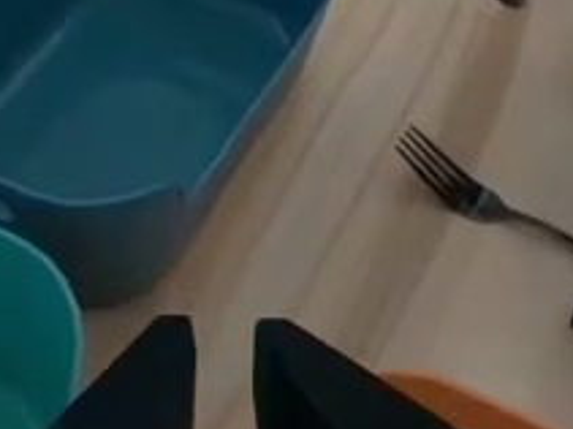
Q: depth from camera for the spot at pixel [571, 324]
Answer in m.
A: Close to 0.469 m.
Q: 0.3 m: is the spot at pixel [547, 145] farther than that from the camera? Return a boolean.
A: True
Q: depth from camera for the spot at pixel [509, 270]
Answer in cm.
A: Roughly 48.4 cm.
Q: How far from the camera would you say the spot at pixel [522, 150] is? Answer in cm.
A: About 53.4 cm from the camera.
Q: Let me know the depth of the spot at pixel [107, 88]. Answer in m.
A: It's about 0.524 m away.
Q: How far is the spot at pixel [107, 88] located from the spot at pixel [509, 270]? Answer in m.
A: Roughly 0.251 m in a straight line.
